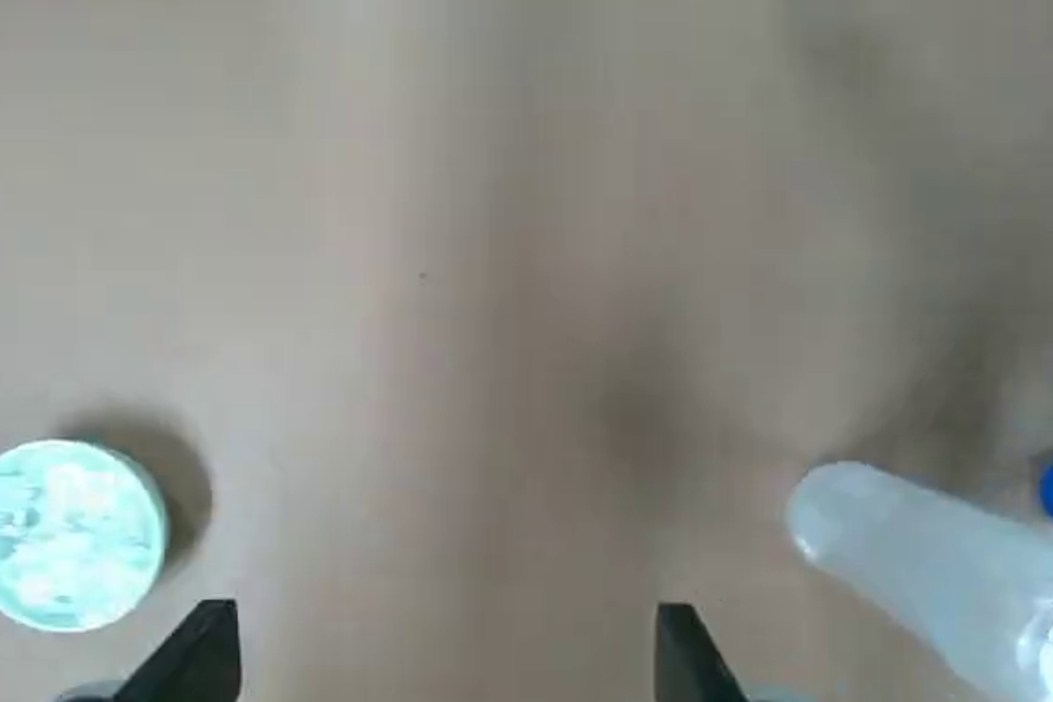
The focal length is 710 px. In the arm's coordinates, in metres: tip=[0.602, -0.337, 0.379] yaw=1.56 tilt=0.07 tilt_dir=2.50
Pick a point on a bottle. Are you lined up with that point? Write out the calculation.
Bottle: at (975, 582)
Going straight down, the gripper lands at: (465, 416)
Gap right in the image: about 0.258 m
Gap up in the image: about -0.064 m
Image right, in the arm's axes = (cos(yaw), sin(yaw)) = (cos(1.56), sin(1.56)) = (0.011, 1.000)
Image up, in the arm's axes = (-sin(yaw), cos(yaw)) = (-1.000, 0.011)
Move = gap right * image right + gap up * image up = 0.258 * (0.011, 1.000) + (-0.064) * (-1.000, 0.011) = (0.067, 0.257) m
Goal = tip + move = (0.602, -0.337) + (0.067, 0.257) = (0.669, -0.080) m
Distance to move = sqrt(0.067^2 + 0.257^2) = 0.266 m
Lined up (within 0.02 m)? 0.266 >= 0.02, so no
